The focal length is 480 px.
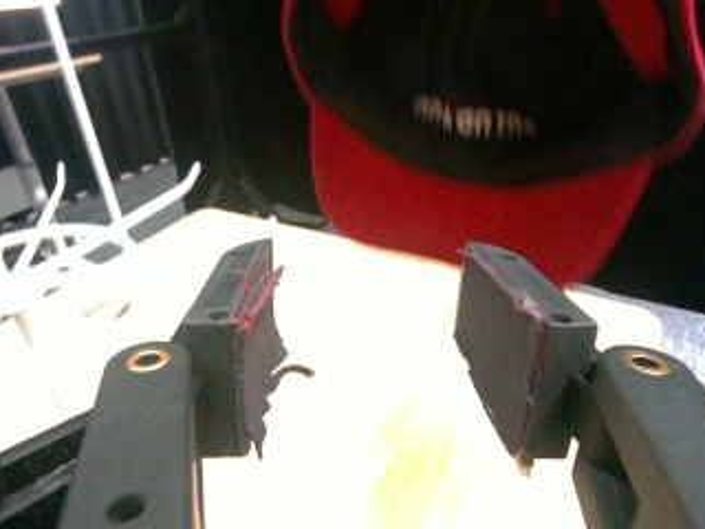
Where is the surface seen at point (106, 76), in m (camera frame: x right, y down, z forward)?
(-1.177, -0.902, 2.212)

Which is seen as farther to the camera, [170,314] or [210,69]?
[210,69]

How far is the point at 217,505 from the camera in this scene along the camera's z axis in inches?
12.37

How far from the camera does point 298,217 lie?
183.2 centimetres

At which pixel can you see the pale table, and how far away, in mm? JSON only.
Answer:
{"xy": [375, 452], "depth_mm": 353}

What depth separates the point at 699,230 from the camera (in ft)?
3.80

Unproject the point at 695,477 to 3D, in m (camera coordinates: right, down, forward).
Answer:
(0.036, 0.022, 0.052)

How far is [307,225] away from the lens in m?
1.83

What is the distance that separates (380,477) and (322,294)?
228 millimetres

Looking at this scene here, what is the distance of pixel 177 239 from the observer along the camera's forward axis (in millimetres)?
642

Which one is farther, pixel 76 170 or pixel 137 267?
pixel 76 170

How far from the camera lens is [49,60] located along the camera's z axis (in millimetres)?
1072

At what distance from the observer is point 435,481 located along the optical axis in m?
0.33

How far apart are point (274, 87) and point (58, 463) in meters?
1.61

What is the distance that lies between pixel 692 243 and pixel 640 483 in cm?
136.7

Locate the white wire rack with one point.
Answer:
(1, 254)

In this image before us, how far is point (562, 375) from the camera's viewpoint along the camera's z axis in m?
0.08

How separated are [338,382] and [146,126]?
97.35 inches

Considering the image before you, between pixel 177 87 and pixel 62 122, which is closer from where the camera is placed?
pixel 177 87

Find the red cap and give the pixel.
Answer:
(474, 208)
